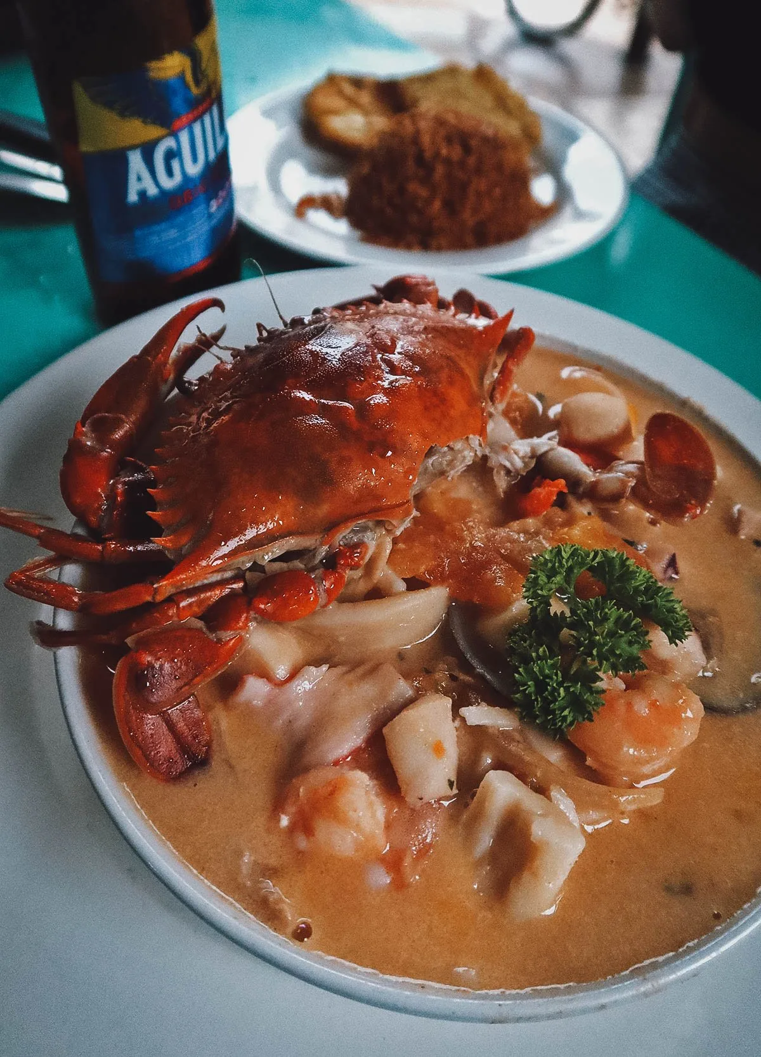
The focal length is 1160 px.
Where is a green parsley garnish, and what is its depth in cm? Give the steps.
Location: (583, 632)
Endpoints: (522, 717), (636, 564)
Apparent size = √((636 - 522)² + (717 - 564)²) = 191 px
Real size ≈ 4.9 cm
Depth = focal length × real size / apparent size = 1160 × 4.9 / 191 = 29.8 cm
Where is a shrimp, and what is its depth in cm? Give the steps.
Location: (639, 729)
Endpoints: (588, 763), (695, 694)
Apparent size = √((695 - 588)² + (763 - 694)²) = 127 px
Real size ≈ 3.2 cm
Depth = focal length × real size / apparent size = 1160 × 3.2 / 127 = 29.2 cm
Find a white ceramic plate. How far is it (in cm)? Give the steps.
Location: (323, 172)
Endpoints: (234, 178), (624, 206)
Apparent size = √((624 - 234)² + (206 - 178)²) = 391 px
Real size ≈ 16.0 cm
Depth = focal length × real size / apparent size = 1160 × 16.0 / 391 = 47.5 cm
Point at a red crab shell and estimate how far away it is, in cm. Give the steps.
Location: (319, 431)
Endpoints: (160, 523), (509, 317)
Apparent size = √((509 - 160)² + (523 - 317)²) = 405 px
Real size ≈ 10.6 cm
Depth = focal length × real size / apparent size = 1160 × 10.6 / 405 = 30.4 cm
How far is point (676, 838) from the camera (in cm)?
28.4
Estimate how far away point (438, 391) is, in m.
0.320
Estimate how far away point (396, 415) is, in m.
0.309
